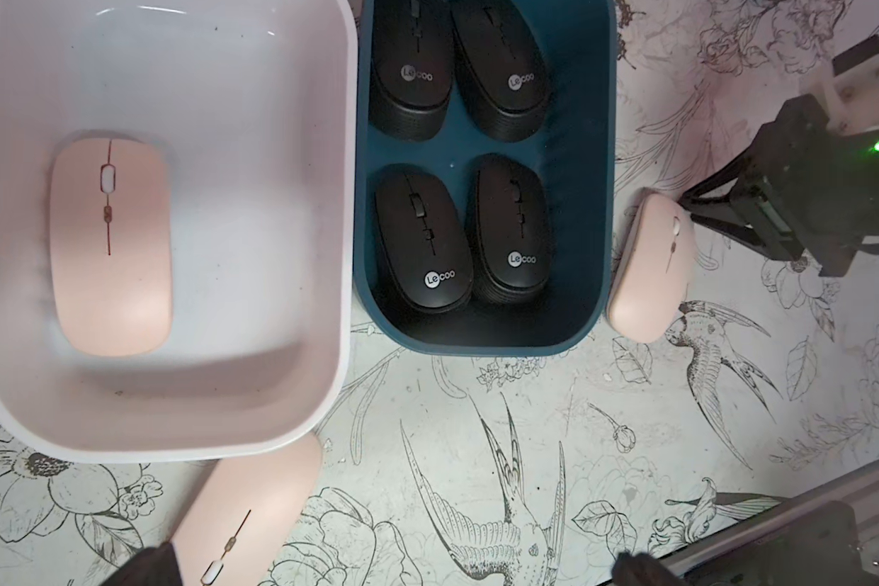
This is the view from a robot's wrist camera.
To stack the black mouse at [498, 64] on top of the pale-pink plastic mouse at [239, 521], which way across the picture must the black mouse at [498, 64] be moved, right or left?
Left
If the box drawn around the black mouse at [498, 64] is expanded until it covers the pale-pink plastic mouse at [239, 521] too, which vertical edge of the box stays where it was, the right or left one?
Right
